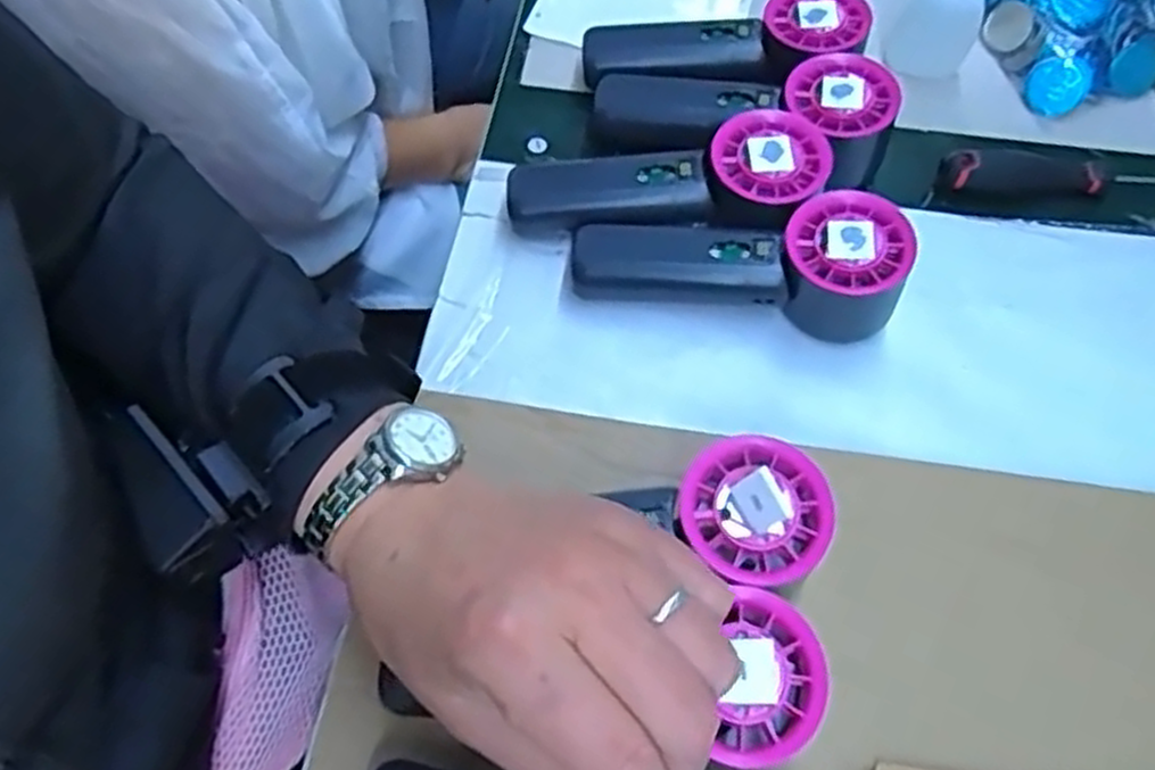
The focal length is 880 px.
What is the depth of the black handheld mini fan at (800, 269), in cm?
42.4
